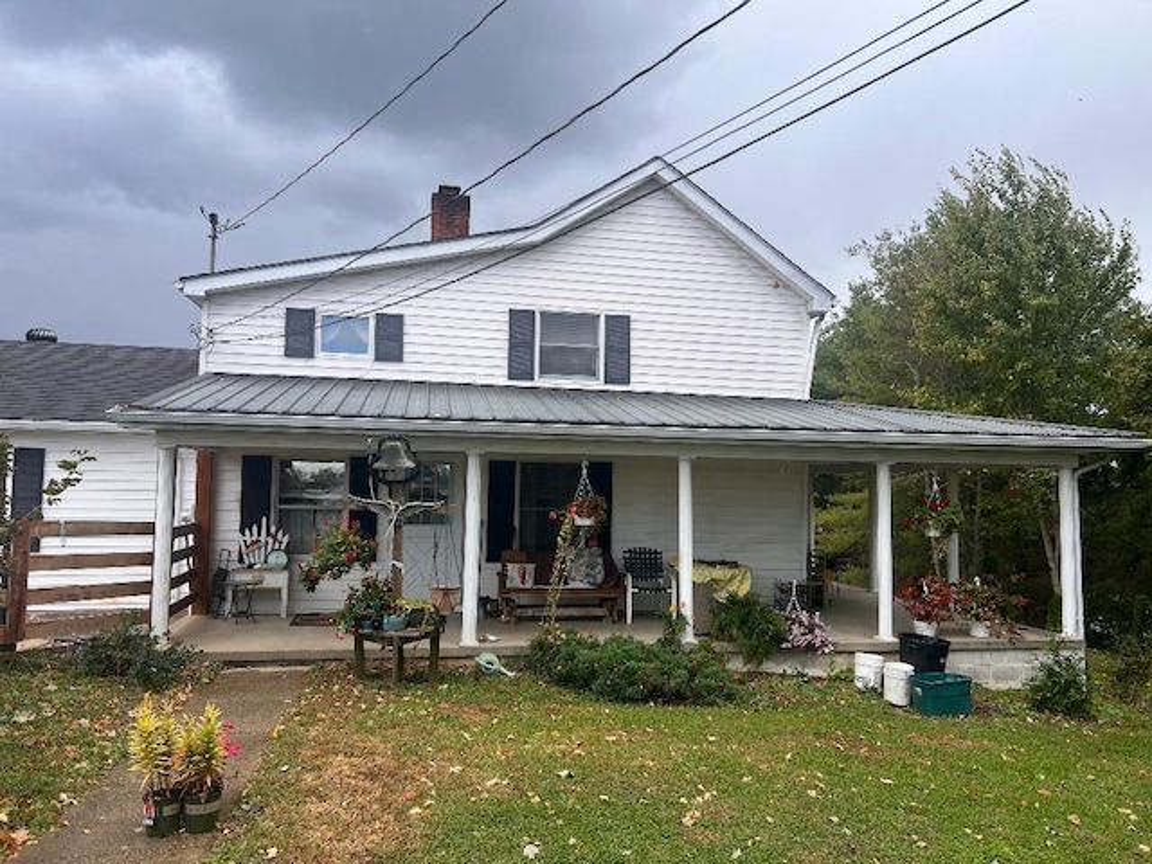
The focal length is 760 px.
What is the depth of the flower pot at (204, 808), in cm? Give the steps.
Edge pixels: (212, 788), (212, 830)
Real span ≈ 23.9 cm
Span in the image = 830 - 788 = 42 px
Distance from the camera = focal length × real span / span in the image = 760 × 23.9 / 42 = 432.5 cm
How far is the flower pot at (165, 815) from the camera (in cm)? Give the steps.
Edge pixels: (162, 788), (162, 837)
Real span ≈ 26.6 cm
Span in the image = 837 - 788 = 49 px
Distance from the camera = focal length × real span / span in the image = 760 × 26.6 / 49 = 412.6 cm
